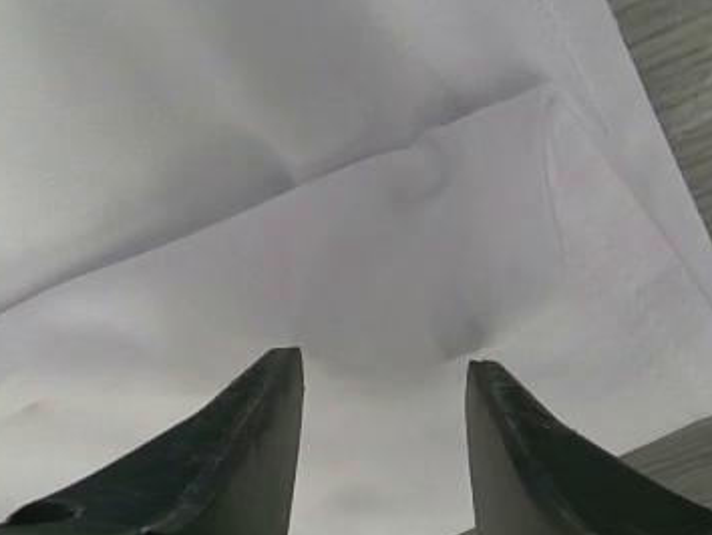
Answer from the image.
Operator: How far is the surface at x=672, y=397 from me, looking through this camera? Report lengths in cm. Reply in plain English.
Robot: The depth is 18.0 cm.
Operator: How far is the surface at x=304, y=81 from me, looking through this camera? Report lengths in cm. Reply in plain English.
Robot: The depth is 16.1 cm.
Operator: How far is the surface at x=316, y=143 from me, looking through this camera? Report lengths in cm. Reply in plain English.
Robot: The depth is 16.5 cm.
